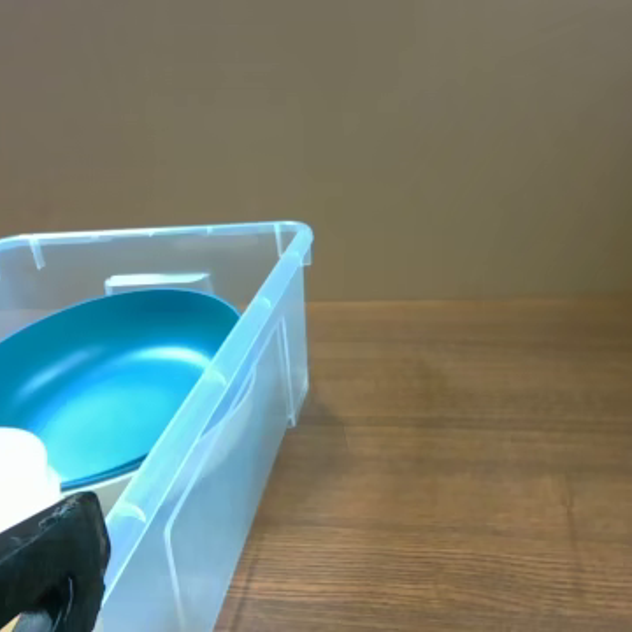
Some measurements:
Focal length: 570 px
Q1. Distance between end-effector fingertips and the light blue bowl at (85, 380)?
a: 63 cm
b: 42 cm
A1. b

